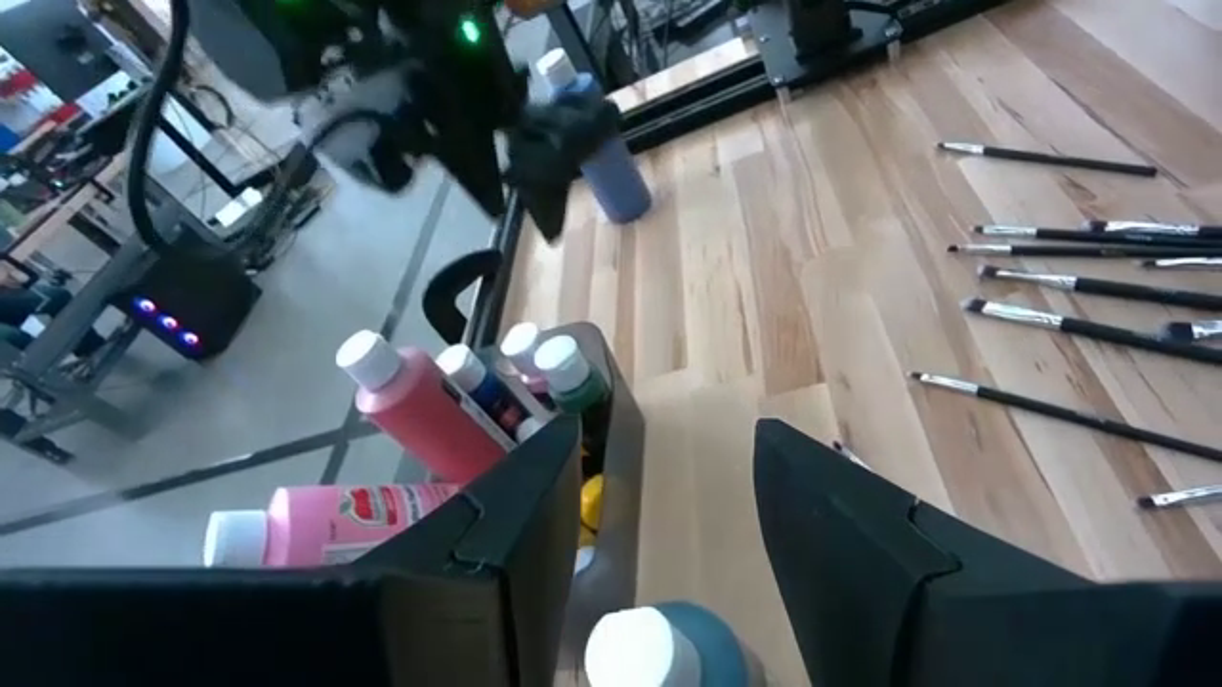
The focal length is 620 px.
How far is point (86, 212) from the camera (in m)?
3.051
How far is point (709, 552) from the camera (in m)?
0.353
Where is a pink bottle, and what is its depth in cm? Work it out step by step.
Position in the image: (409, 399)
Opposite edges: (390, 433), (446, 378)
Size in the image = sqrt((446 - 390)^2 + (433 - 378)^2) = 78 px
Real size ≈ 4.3 cm
Depth = focal length * real size / size in the image = 620 * 4.3 / 78 = 34.2 cm
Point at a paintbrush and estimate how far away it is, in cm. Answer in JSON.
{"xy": [999, 312], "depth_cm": 36.6}
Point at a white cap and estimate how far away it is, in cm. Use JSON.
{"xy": [235, 537], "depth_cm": 28.7}
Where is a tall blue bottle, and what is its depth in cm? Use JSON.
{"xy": [625, 182], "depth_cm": 59.0}
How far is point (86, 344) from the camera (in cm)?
308.6
